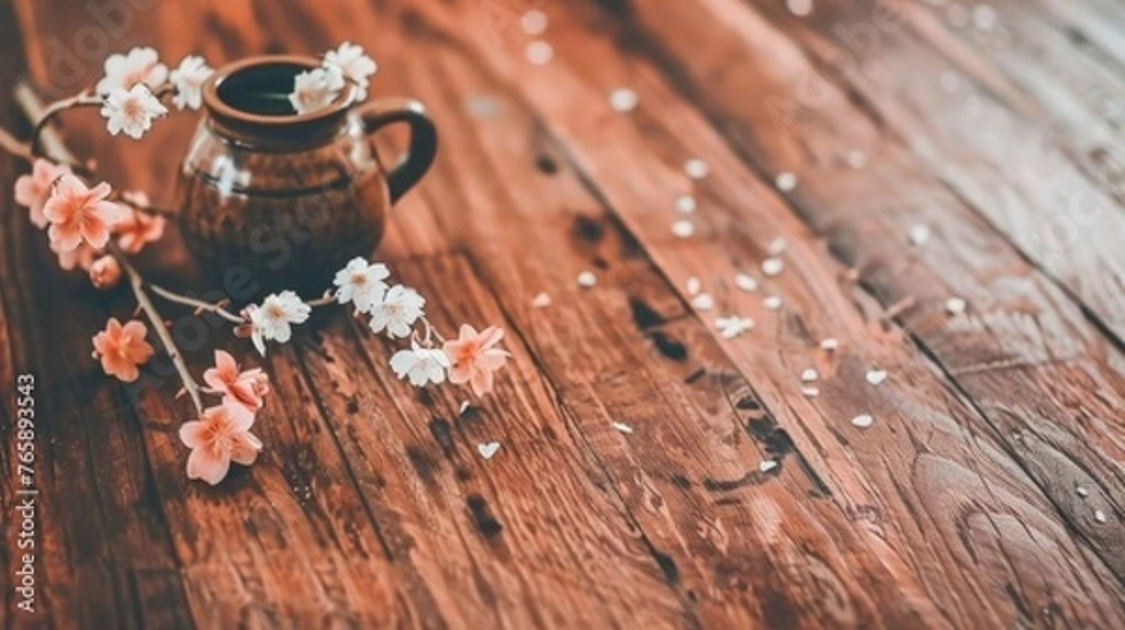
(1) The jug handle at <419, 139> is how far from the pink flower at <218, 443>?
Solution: About 6.7in.
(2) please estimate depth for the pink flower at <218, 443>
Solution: About 30.6in.
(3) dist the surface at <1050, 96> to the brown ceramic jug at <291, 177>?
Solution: About 18.1in.
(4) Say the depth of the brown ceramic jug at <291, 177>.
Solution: About 32.2in.
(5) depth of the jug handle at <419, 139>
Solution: About 34.3in.
